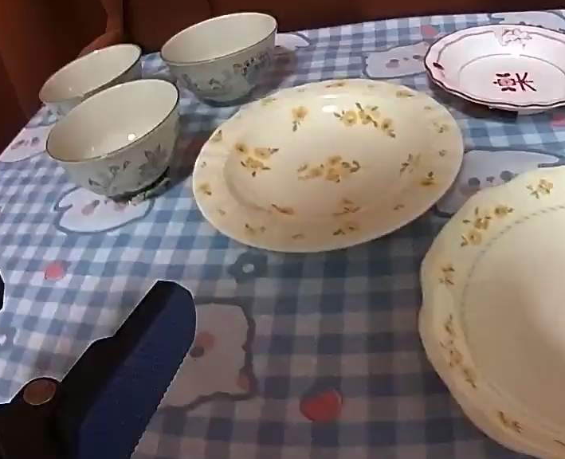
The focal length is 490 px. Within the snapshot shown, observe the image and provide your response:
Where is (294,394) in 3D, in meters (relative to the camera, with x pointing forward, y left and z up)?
(0.267, -0.003, -0.093)

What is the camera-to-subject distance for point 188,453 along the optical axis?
0.832ft

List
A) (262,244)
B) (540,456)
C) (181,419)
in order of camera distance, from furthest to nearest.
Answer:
(262,244), (181,419), (540,456)

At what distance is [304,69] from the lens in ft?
1.764

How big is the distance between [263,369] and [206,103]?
33.5 cm

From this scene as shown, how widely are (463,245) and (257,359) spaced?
0.140m

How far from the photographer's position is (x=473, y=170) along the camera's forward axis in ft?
1.177

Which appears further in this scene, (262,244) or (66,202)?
(66,202)

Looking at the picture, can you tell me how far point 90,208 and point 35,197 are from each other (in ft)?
0.290

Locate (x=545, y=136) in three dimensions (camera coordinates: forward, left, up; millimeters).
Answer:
(368, -221, 75)

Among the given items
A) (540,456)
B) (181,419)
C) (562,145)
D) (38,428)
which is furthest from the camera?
(562,145)

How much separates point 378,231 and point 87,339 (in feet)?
0.708

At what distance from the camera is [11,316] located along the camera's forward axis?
353mm

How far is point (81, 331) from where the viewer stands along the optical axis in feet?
1.084

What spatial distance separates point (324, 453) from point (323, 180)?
0.698 feet

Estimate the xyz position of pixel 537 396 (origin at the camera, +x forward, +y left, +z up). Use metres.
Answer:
(0.219, -0.125, -0.092)

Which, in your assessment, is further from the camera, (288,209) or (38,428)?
(288,209)

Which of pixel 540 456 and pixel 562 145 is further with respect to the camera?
pixel 562 145

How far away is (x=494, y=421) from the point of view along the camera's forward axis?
192 millimetres

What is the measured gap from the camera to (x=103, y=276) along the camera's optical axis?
0.367 m

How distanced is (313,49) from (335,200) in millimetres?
289

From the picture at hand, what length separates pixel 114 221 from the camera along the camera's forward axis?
0.411m

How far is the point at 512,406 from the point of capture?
21.5 cm
